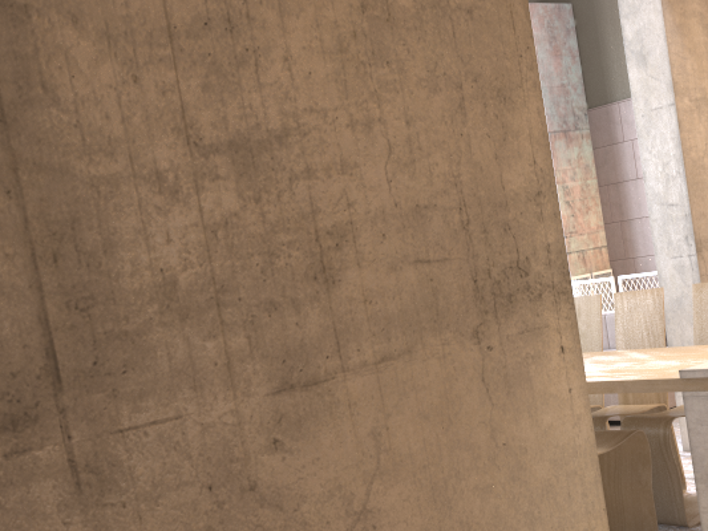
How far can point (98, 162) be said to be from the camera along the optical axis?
263cm

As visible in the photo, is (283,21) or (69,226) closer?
(69,226)

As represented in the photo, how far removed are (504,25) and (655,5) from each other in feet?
14.4

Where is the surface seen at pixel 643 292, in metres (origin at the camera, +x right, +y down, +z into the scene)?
(1.67, 0.16, 6.67)

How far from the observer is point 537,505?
332 cm

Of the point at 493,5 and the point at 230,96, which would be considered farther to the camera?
the point at 493,5

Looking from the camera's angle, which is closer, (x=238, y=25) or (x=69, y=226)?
(x=69, y=226)

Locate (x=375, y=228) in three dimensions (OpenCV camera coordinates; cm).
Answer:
(6, -9, 307)

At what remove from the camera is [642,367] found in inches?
220

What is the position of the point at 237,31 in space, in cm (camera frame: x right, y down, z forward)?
(-28, -56, 289)

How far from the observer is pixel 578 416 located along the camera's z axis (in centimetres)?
347

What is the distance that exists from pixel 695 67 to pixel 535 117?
14.8ft

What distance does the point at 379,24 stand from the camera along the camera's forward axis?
3.15 m

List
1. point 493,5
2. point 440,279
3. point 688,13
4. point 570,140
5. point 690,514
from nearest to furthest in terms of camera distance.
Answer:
point 440,279, point 493,5, point 690,514, point 688,13, point 570,140

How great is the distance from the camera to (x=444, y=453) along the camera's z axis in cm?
313

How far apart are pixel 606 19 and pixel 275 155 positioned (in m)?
13.1

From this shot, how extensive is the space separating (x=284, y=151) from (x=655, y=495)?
375cm

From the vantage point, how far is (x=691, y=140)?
7485 millimetres

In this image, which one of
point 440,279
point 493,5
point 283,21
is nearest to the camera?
point 283,21

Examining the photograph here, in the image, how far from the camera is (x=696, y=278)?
7.44 metres

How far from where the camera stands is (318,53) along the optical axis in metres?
3.02

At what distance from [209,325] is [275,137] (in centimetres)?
51

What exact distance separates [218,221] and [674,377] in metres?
2.88
